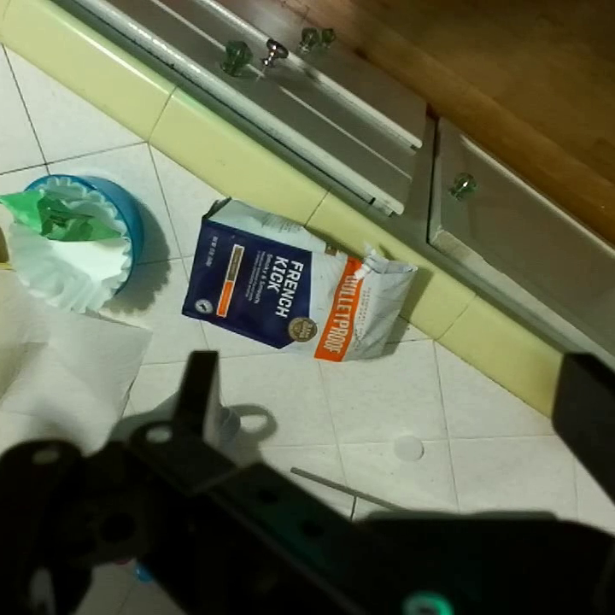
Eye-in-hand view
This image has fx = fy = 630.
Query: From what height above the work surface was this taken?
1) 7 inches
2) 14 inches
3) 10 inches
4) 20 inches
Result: 4
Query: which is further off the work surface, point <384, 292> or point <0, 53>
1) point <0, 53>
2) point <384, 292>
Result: 2
